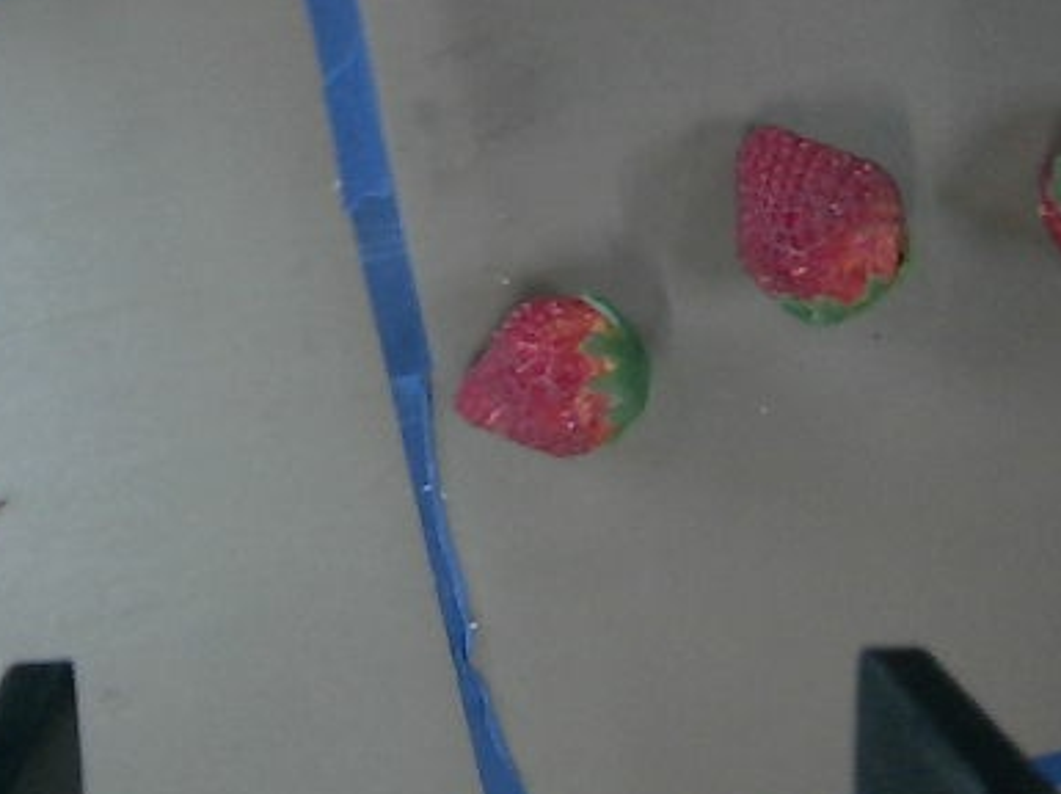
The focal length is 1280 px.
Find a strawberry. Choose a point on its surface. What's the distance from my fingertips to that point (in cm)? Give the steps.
Where the fingertips would meet: pixel (459, 683), depth ≈ 16.0 cm
Strawberry: pixel (819, 210), depth ≈ 23.7 cm
Forward = object depth − fingertip depth = 23.7 − 16.0 = 7.7 cm
Right of the fingertips ≈ 7.3 cm
Down from the fingertips ≈ -6.0 cm
Distance = √(forward² + right² + down²) = √(7.7² + 7.3² + (-6.0)²) = 12.2 cm
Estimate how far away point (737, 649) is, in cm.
29.2
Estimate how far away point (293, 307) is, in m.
0.27
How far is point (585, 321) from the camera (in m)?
0.25
